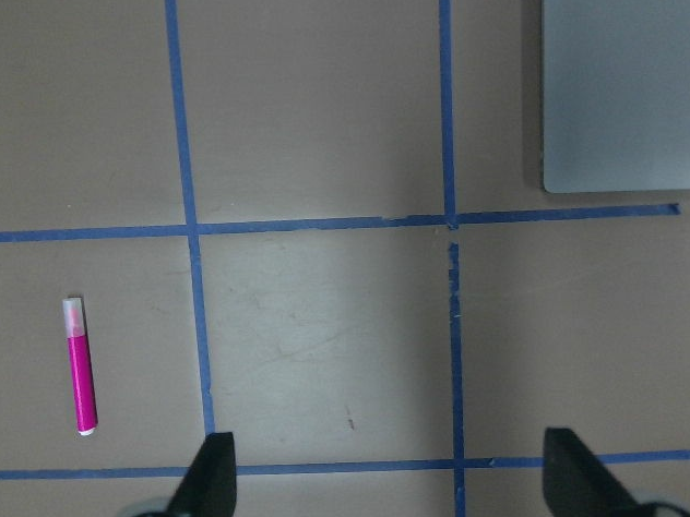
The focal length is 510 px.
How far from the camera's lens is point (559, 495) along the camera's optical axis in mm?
133

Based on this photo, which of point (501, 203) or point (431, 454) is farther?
point (431, 454)

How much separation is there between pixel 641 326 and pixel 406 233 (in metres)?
0.236

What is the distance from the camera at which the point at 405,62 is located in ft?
1.466

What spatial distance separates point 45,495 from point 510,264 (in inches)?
20.32

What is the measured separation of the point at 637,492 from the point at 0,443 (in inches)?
24.92

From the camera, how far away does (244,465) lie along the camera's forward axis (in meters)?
0.502

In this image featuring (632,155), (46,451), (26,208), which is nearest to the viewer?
(632,155)

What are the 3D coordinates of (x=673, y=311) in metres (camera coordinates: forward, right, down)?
(0.468, 0.305, 0.049)

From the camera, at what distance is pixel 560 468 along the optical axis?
0.436 ft

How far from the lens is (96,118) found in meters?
0.461

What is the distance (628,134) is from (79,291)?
0.522 meters

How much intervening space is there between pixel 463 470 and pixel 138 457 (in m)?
0.322

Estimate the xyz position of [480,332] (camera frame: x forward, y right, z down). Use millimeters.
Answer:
(477, 128, 70)

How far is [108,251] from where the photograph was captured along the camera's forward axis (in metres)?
0.477

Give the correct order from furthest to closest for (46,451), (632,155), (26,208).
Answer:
1. (46,451)
2. (26,208)
3. (632,155)

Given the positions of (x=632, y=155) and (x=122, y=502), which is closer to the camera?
(x=632, y=155)

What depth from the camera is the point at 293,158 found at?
0.461 metres

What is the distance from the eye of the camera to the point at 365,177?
461 millimetres

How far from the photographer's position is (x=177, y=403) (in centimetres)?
49.5

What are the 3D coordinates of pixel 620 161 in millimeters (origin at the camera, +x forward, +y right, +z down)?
(445, 243, -85)

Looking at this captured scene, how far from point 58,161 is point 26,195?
0.146 ft

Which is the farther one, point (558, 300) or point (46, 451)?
point (46, 451)
